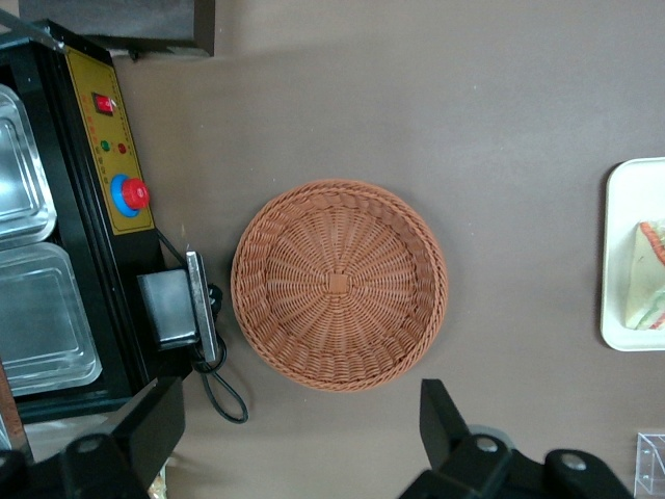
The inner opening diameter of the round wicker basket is 27.2 cm.
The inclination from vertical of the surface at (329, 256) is 88°.
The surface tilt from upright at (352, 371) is 37°.
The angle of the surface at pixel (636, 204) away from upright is 88°.
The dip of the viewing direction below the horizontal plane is 79°.
